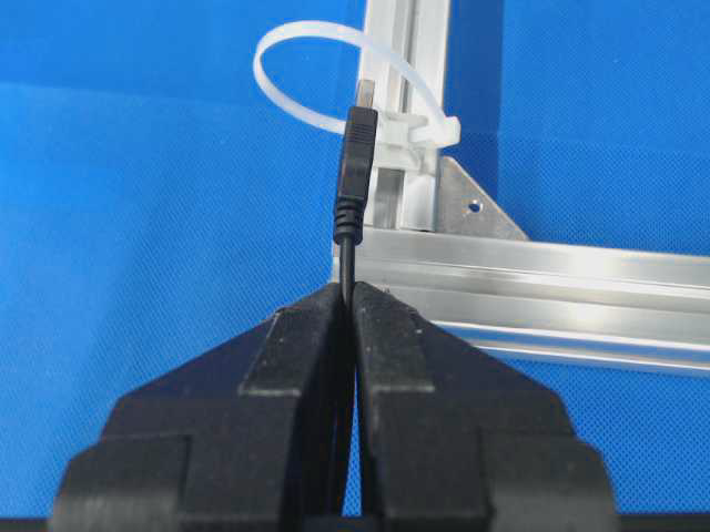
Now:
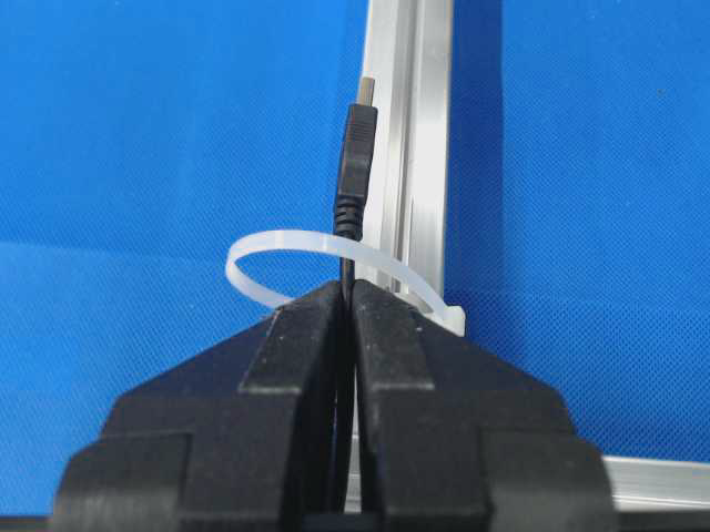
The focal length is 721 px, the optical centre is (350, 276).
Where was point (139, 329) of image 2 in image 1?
[175, 162]
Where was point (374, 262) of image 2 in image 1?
[380, 52]
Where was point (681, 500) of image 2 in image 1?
[648, 287]
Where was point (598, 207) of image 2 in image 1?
[591, 62]
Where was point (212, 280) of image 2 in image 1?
[239, 122]
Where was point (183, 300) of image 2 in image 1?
[214, 138]
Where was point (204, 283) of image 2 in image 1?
[233, 124]
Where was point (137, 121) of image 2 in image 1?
out of view
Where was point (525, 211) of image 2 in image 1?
[524, 64]
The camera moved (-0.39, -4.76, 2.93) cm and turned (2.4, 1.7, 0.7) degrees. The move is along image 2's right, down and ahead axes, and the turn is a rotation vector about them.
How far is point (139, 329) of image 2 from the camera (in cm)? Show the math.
Same point in image 1: (175, 162)
Lens distortion: small
Without the rotation = (175, 162) rotated by (-2.4, -1.7, -0.7) degrees = (152, 194)
Parallax in y = 194 - 329 = -135 px
Pixels from centre = 194 - 276 = -82 px
Depth = (focal length * move down - pixels from centre * move ahead) / parallax = (721 * (-4.76) - (-82) * 2.93) / (-135) = (-3431.96 - (-240.26)) / (-135) = -3191.7 / (-135) = 23.6 cm
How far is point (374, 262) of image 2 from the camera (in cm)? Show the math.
Same point in image 1: (380, 52)
Lens distortion: small
Without the rotation = (380, 52) rotated by (-2.4, -1.7, -0.7) degrees = (356, 85)
Parallax in y = 85 - 262 = -177 px
Pixels from centre = 85 - 276 = -191 px
Depth = (focal length * move down - pixels from centre * move ahead) / parallax = (721 * (-4.76) - (-191) * 2.93) / (-177) = (-3431.96 - (-559.63)) / (-177) = -2872.33 / (-177) = 16.2 cm
